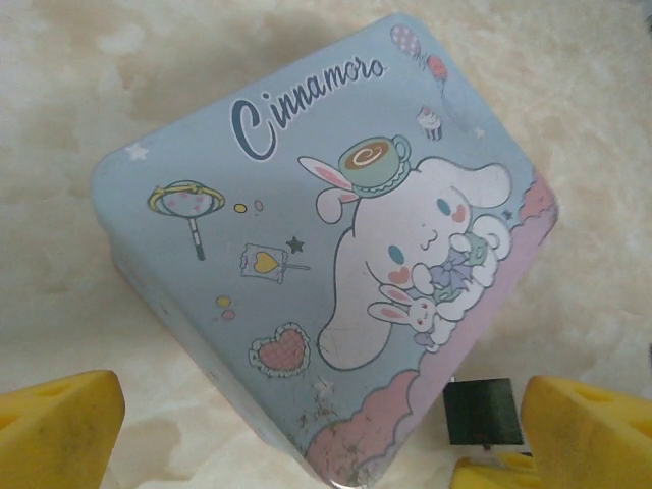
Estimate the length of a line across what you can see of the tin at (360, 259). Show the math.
Real size ≈ 12.7 cm
Edges: (230, 95), (453, 376)
Apparent size = √((453 − 230)² + (376 − 95)²) = 359 px
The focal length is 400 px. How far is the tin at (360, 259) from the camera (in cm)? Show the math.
Depth = focal length × real size ÷ apparent size = 400 × 12.7 ÷ 359 = 14.2 cm
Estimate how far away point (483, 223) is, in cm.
17.2
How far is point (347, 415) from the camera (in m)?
0.125
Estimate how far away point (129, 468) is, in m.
0.159
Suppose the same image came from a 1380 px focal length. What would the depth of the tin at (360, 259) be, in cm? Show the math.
Depth = focal length × real size ÷ apparent size = 1380 × 12.7 ÷ 359 = 48.8 cm
